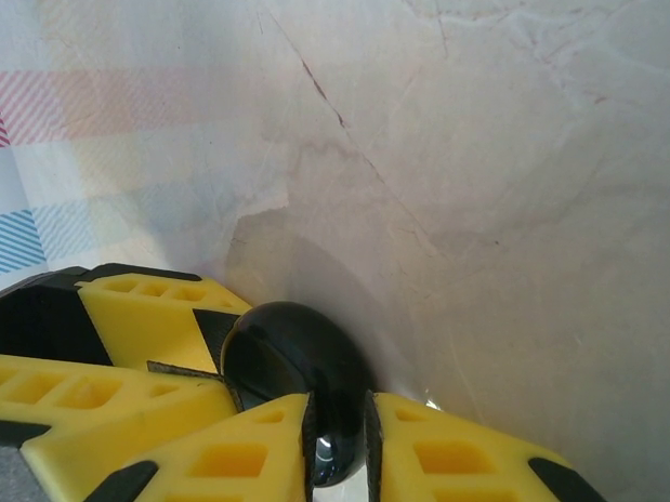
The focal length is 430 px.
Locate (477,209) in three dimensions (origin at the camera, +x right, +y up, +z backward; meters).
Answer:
(0.024, 0.007, -0.070)

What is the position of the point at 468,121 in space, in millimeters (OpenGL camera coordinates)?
(21, 20, -67)

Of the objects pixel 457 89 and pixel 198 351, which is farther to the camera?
pixel 198 351

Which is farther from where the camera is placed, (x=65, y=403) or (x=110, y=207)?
(x=110, y=207)

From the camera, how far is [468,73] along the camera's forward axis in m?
0.07

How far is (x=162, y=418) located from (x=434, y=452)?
0.06 meters

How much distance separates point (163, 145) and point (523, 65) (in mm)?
134

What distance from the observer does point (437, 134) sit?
7.1cm

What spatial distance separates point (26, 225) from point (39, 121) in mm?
338

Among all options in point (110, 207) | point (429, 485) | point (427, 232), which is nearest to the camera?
point (429, 485)

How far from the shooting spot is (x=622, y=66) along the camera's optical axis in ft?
0.17

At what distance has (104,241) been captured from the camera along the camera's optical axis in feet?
0.91

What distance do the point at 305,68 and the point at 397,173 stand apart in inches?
1.25

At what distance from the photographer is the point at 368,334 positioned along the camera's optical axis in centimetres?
10.1

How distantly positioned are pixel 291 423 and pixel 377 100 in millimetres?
60

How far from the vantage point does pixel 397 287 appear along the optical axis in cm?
8.9

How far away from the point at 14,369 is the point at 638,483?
0.13m

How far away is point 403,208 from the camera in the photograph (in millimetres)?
82

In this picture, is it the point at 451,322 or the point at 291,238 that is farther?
the point at 291,238

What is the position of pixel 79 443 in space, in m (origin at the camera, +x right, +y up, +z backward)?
(-0.051, -0.038, -0.083)

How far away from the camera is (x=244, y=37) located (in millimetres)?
103

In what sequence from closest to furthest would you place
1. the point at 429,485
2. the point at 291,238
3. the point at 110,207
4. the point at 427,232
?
the point at 429,485 → the point at 427,232 → the point at 291,238 → the point at 110,207

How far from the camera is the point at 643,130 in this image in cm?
5.1
